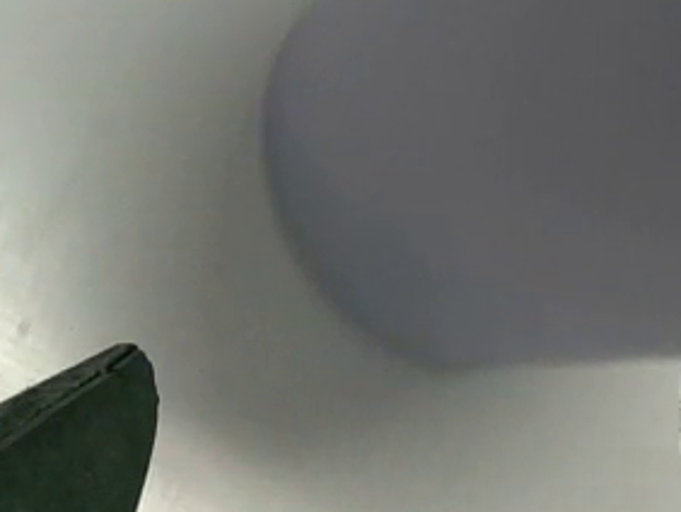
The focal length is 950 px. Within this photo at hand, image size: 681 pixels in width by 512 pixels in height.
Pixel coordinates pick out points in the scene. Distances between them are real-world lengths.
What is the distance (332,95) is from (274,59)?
84mm

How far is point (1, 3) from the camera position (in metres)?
0.36

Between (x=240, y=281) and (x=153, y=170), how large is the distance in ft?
0.18

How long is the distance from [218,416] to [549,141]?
0.603ft

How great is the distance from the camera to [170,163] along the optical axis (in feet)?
1.24

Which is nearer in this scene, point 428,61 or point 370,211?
point 428,61

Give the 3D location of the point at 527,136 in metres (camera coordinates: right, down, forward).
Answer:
(0.049, -0.031, 0.245)

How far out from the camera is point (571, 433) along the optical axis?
44.5 centimetres

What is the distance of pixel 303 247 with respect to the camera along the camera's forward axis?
1.272 ft

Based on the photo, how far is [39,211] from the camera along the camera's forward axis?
1.149ft

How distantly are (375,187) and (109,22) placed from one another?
0.439ft

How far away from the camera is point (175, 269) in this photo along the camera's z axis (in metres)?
0.37

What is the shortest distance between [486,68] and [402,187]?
0.217 ft

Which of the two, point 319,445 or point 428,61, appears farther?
point 319,445

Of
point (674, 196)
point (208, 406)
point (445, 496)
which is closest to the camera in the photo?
point (674, 196)

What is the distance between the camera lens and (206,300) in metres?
0.37

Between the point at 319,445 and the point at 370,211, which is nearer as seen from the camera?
the point at 370,211

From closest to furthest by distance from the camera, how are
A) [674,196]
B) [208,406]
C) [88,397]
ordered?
[88,397] < [674,196] < [208,406]

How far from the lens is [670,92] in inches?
7.76

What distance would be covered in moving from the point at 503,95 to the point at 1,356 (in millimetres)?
195

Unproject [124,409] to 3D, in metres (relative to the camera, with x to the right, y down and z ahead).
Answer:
(-0.031, 0.022, 0.140)

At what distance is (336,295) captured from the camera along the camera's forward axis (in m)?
0.39

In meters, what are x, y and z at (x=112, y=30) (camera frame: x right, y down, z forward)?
(-0.087, -0.087, 0.377)
